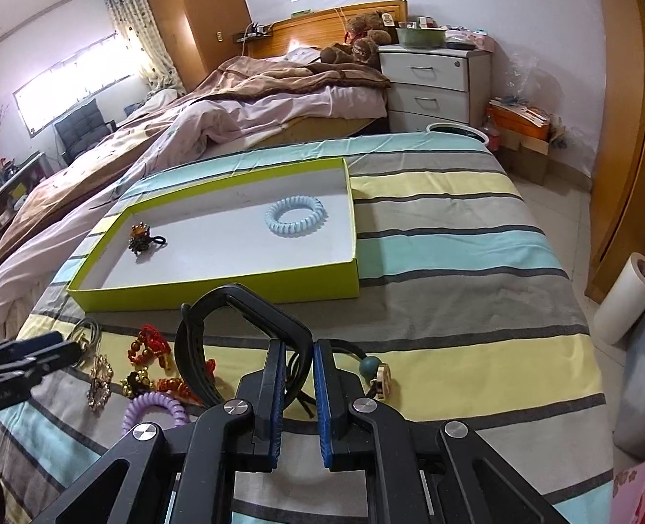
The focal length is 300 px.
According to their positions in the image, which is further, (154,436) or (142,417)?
(142,417)

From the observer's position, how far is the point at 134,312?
0.220 metres

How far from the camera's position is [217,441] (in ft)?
0.198

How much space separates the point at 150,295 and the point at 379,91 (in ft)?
4.117

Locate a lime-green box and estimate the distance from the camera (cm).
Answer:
[226,240], 26.5 cm

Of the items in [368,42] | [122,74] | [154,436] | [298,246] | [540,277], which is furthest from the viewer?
[122,74]

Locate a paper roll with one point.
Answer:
[623,306]

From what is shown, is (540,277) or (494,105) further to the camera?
(494,105)

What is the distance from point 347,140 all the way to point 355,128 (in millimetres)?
860

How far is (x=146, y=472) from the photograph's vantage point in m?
0.046

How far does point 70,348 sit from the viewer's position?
159 millimetres

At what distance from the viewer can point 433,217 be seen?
9.51 inches

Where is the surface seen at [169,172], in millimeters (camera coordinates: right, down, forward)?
(-257, -157, 440)

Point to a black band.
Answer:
(222, 337)

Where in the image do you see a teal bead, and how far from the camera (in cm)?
(371, 368), 15.3 cm

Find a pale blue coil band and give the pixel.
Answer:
[296, 217]

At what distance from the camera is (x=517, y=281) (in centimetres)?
17.7

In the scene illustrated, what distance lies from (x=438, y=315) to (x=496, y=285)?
5.2 cm

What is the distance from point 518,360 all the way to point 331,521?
13.5 centimetres

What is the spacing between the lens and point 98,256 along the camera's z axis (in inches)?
10.31

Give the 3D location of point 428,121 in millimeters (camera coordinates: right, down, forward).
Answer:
(462, -601, 1108)

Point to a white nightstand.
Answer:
(436,82)

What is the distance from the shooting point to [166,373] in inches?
6.87
